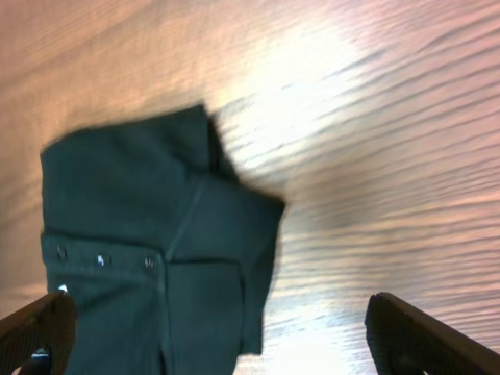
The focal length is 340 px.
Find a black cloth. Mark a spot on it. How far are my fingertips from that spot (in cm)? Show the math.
Where the fingertips would meet: at (219, 310), depth ≈ 9.5 cm
Black cloth: at (158, 235), depth ≈ 25.7 cm
Ahead = object depth - fingertip depth = 25.7 - 9.5 = 16.2 cm
Right of the fingertips ≈ -4.6 cm
Down from the fingertips ≈ 0.3 cm
Straight-line distance = √(ahead² + right² + down²) = √(16.2² + (-4.6)² + 0.3²) = 16.8 cm
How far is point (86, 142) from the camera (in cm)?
29.0
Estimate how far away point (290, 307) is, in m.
0.289
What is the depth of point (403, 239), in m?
0.257
